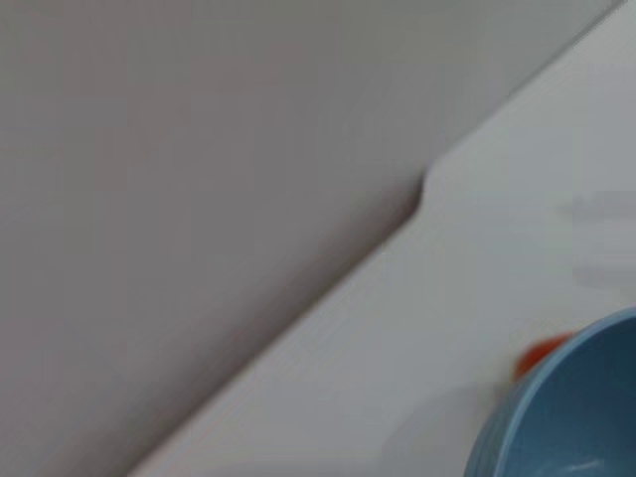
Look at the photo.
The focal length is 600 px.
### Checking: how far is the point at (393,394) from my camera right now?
about 0.344m

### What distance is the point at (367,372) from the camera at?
about 0.356m

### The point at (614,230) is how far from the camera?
about 0.410m

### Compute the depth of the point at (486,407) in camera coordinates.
about 0.337m

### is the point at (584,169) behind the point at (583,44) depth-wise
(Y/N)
N

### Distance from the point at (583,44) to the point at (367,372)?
about 0.393m

